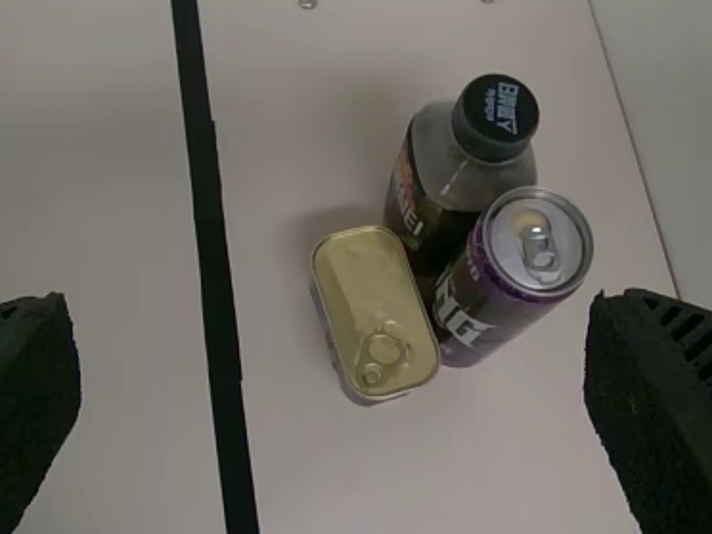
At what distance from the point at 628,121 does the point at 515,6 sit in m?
0.126

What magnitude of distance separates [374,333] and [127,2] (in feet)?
0.995

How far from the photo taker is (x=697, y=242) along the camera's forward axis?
49.8cm

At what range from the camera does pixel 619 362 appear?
0.320ft

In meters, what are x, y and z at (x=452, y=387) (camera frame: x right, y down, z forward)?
(0.061, 0.076, 0.475)

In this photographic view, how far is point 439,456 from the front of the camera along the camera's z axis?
1.505 feet

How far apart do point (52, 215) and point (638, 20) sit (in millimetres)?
425

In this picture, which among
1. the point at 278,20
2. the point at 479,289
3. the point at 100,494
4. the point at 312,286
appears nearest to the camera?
the point at 479,289

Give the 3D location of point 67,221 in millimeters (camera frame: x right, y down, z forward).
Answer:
(-181, -29, 478)

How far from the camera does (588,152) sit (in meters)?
0.548

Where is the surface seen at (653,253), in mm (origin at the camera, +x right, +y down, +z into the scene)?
(213, -10, 528)

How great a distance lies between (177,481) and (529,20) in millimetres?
421

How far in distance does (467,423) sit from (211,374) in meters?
0.161

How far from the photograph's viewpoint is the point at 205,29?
53.8cm

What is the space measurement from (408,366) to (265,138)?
0.193 metres

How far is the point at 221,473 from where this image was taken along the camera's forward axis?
0.439m

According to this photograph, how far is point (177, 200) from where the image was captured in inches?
19.39

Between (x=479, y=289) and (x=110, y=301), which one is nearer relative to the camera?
(x=479, y=289)

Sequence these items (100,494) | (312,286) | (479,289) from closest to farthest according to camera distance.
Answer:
(479,289), (100,494), (312,286)

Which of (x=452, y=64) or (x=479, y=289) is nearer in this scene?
(x=479, y=289)

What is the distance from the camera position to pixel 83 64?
0.517 metres

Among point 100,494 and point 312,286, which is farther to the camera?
point 312,286

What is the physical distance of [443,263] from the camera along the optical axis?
17.27 inches
